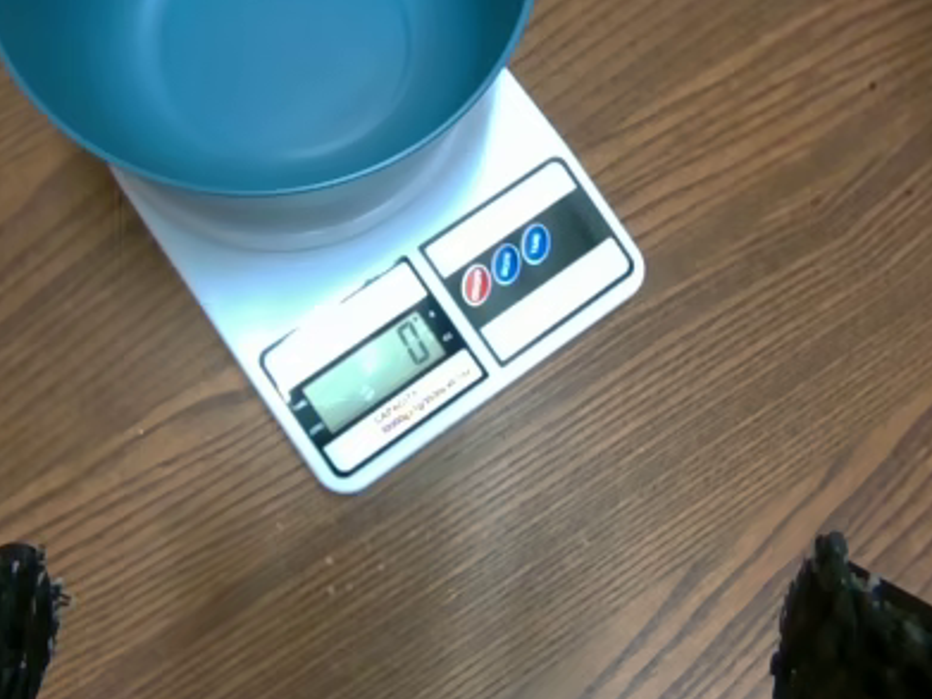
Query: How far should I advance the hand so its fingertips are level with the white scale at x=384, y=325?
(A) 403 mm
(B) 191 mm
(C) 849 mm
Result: B
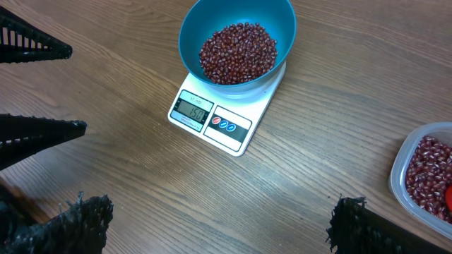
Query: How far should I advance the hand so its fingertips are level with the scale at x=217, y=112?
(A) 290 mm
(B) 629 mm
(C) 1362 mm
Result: A
